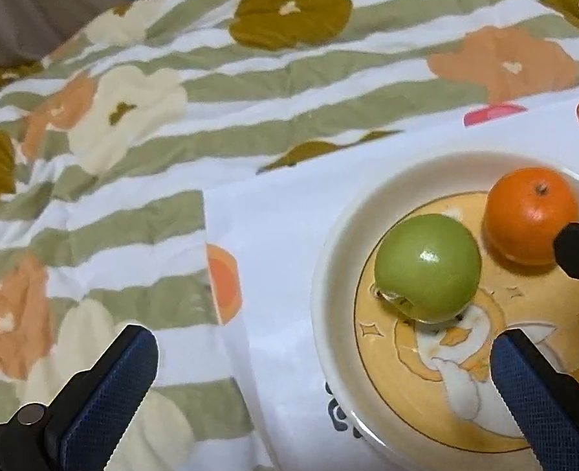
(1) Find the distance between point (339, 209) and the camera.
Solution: Approx. 26.6 cm
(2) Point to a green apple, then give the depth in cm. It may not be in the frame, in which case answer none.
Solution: (427, 267), 17.6 cm
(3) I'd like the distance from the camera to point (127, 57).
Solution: Approx. 76.4 cm
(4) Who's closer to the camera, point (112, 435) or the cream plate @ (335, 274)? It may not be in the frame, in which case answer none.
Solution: Point (112, 435)
